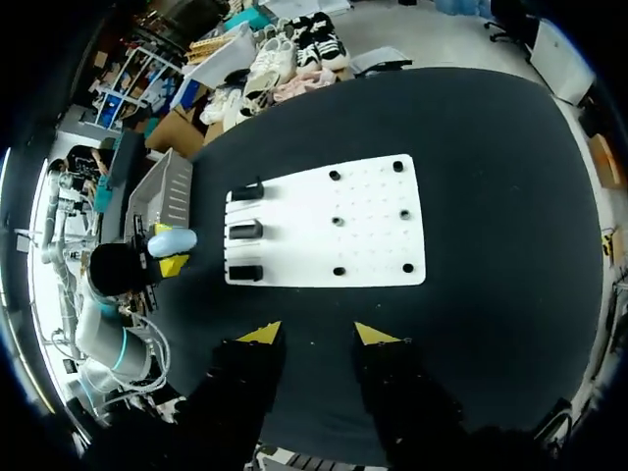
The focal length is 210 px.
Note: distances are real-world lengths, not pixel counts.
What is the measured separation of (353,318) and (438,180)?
0.662ft

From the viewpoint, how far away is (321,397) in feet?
0.840

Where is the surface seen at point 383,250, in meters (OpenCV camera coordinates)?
(0.074, 0.005, 0.228)

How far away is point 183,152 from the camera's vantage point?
122.8cm

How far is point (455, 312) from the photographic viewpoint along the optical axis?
19.6 centimetres

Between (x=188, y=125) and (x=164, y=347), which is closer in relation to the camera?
(x=164, y=347)

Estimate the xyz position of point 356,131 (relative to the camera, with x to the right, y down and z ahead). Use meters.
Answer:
(0.054, -0.163, 0.259)

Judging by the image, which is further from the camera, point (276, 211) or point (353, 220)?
point (276, 211)

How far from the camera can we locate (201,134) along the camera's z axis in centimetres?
118.2

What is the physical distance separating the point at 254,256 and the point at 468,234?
0.956 ft

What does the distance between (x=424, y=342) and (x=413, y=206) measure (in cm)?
16.5

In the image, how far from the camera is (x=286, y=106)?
31.6cm

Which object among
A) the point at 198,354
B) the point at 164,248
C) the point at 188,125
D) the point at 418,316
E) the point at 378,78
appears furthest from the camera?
the point at 188,125

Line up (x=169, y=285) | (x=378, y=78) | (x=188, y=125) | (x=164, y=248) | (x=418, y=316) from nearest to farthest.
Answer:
(x=164, y=248), (x=418, y=316), (x=378, y=78), (x=169, y=285), (x=188, y=125)

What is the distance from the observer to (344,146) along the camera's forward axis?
0.869ft

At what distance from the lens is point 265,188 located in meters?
0.301

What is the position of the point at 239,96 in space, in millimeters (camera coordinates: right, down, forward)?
(-334, -638, 665)

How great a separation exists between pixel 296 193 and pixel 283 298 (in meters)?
0.149

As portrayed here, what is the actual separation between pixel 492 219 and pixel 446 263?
8.3 centimetres

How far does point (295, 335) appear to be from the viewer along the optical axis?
0.908 ft

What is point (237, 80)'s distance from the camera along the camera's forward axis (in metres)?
0.642

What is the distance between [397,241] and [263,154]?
259 millimetres

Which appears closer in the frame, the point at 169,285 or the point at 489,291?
the point at 489,291
